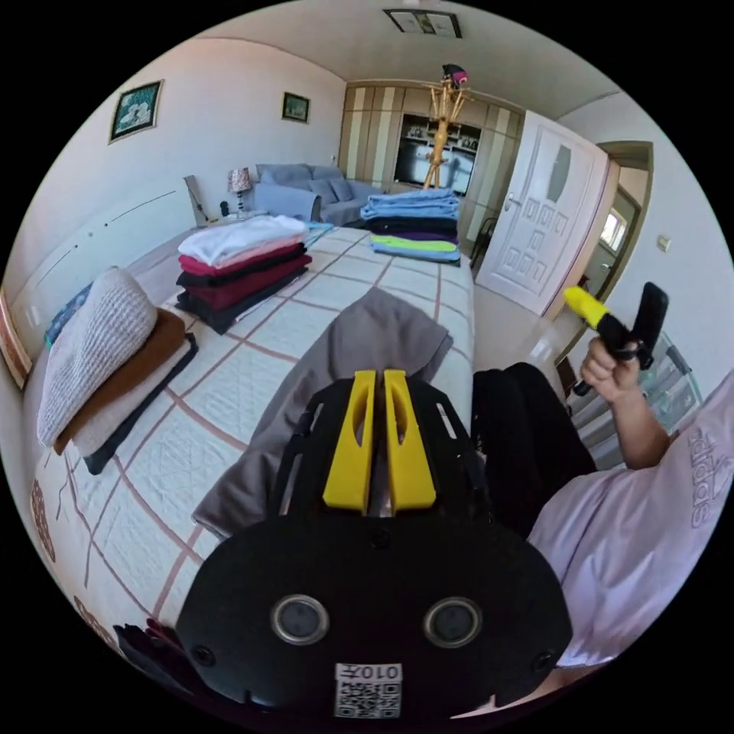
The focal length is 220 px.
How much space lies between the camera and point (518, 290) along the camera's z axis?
6.856 feet

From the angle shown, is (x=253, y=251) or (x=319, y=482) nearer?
(x=319, y=482)

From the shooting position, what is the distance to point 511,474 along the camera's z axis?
34.5cm

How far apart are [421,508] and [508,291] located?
2874 mm

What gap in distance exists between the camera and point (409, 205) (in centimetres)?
70.0

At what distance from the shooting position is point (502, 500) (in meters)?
0.323

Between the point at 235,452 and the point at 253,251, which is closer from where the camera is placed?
the point at 235,452

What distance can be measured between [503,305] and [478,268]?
758mm

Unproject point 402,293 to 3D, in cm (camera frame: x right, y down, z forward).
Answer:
(10.3, -24.7, 63.1)

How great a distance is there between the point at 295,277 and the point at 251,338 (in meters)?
0.264

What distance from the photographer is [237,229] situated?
43.3 centimetres

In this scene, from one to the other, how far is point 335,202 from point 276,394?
3208 millimetres

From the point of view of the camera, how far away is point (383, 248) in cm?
85.2

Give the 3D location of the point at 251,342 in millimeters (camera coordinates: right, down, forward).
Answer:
(-265, -73, 442)

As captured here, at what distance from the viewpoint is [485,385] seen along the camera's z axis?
1.657 ft

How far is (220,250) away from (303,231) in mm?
240

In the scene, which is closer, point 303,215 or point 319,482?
point 319,482

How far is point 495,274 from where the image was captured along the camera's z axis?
6.911 feet

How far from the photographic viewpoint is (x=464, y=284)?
2.490 ft

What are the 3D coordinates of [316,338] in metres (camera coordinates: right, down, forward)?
(-0.117, -0.080, 0.464)

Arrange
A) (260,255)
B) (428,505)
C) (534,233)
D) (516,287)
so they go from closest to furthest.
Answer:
(428,505) → (260,255) → (534,233) → (516,287)

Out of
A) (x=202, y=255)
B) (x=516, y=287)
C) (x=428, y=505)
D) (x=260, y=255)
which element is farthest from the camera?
(x=516, y=287)

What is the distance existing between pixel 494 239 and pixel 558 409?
2.290 m
